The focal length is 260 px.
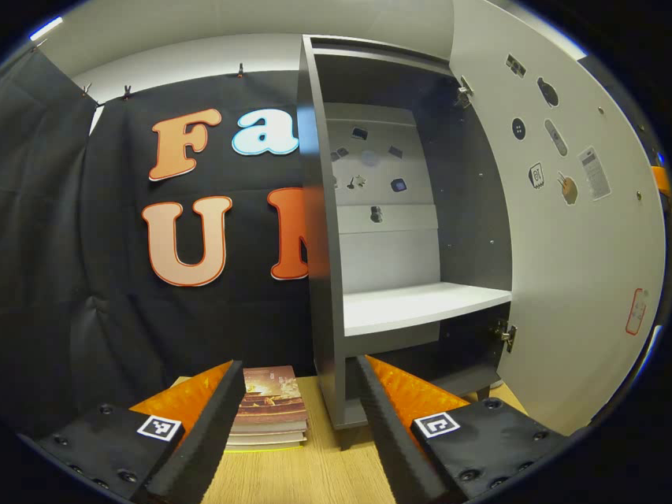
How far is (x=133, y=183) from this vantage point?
0.62 meters

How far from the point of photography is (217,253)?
0.67 metres

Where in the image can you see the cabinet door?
[574,260]

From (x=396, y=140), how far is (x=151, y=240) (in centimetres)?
82.1

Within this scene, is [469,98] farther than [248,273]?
No

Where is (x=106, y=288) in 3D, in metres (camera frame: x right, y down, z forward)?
(-0.754, 0.151, 0.571)

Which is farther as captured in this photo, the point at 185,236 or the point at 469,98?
the point at 185,236

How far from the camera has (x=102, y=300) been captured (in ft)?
1.81

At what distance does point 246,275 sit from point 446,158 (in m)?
0.67

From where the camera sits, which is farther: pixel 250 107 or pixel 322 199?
pixel 250 107

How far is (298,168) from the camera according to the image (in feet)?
2.38

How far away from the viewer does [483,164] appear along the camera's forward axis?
0.45 meters

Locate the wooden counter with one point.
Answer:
(298,484)

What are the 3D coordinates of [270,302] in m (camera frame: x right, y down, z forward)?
(-0.189, 0.169, 0.707)

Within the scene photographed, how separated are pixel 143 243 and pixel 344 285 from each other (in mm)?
643

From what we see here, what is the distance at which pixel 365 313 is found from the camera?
398 millimetres

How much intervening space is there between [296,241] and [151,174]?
22.06 inches

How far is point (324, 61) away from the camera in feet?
1.33

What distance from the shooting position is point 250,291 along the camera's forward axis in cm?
69.5
